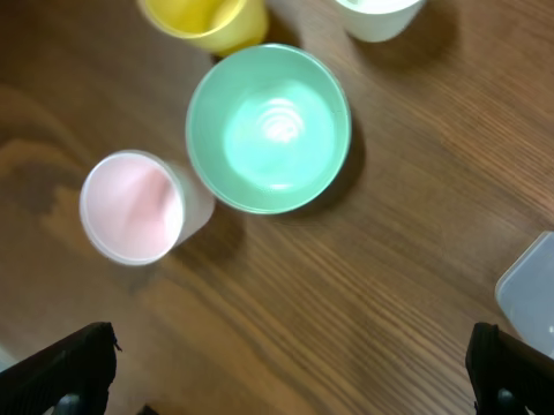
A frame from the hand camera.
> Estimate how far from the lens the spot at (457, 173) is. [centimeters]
28.5
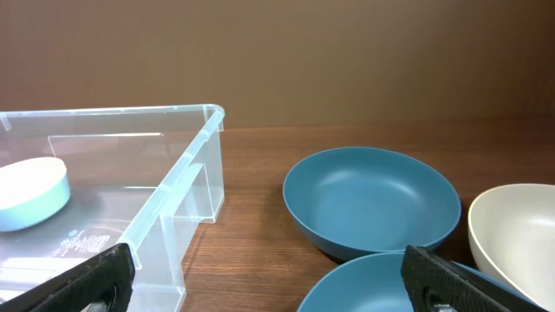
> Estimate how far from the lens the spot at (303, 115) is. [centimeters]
61.1
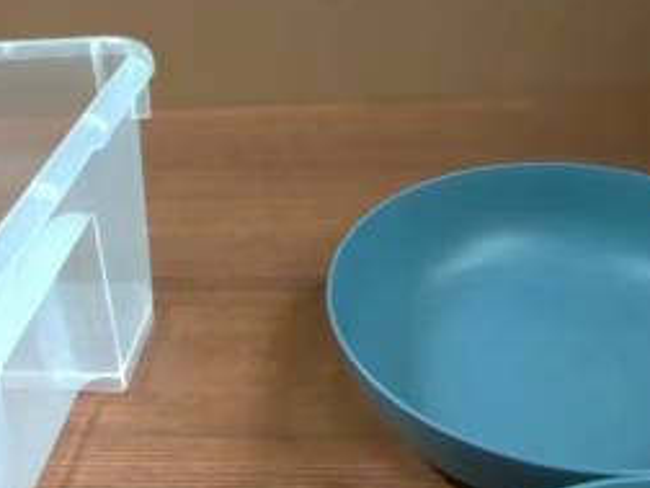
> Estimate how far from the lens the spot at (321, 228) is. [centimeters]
47.8
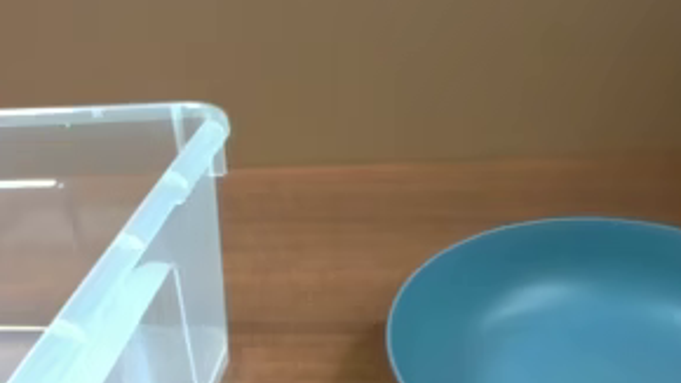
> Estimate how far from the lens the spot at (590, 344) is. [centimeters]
39.3
